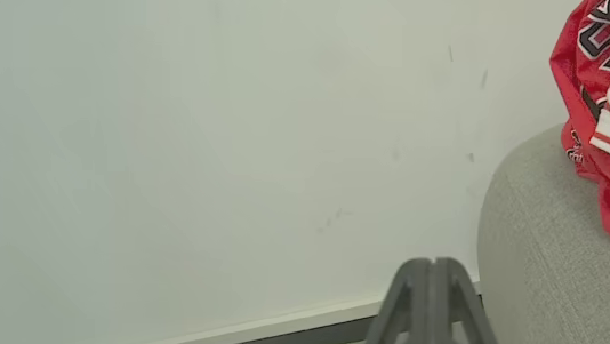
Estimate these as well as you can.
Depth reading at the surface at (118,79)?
702 mm
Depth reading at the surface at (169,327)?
838 mm
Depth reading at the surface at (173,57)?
681 mm
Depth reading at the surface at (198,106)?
699 mm
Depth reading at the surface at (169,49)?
678 mm
